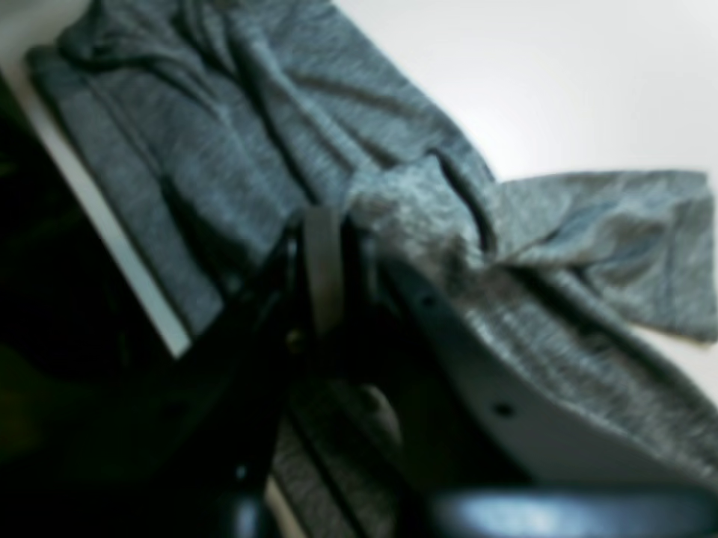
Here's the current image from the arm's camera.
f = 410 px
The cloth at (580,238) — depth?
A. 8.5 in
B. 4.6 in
A. 8.5 in
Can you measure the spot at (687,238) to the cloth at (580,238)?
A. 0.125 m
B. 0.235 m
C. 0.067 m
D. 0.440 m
C. 0.067 m
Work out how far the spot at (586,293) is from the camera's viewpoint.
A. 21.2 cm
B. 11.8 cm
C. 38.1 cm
A. 21.2 cm
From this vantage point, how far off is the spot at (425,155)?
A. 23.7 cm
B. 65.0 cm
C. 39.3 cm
A. 23.7 cm
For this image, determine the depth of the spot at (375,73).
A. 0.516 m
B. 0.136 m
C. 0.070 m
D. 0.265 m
D. 0.265 m
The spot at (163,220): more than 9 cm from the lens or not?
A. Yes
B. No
A. Yes
